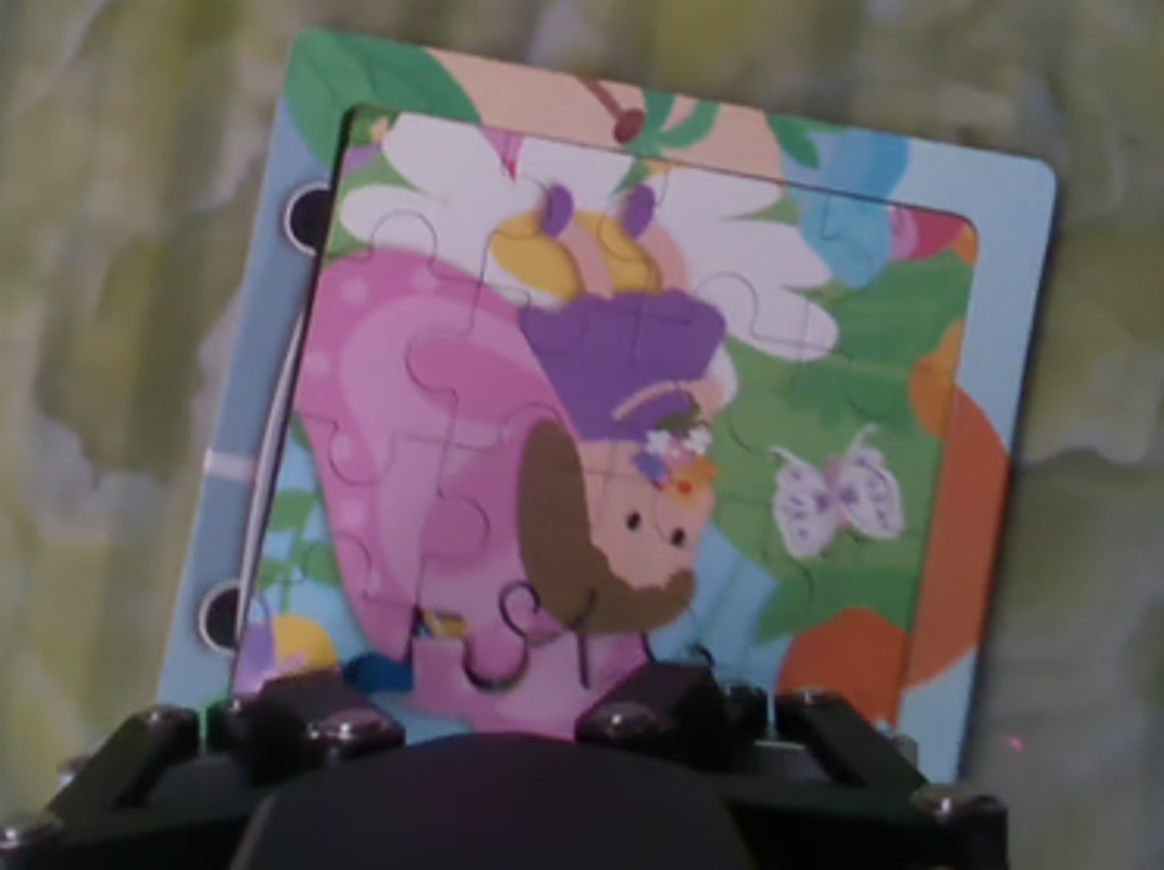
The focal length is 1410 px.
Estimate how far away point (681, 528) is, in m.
0.27
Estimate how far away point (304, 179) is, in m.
0.27
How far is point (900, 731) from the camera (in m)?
0.27
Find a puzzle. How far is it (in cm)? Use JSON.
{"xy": [625, 450], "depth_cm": 26.6}
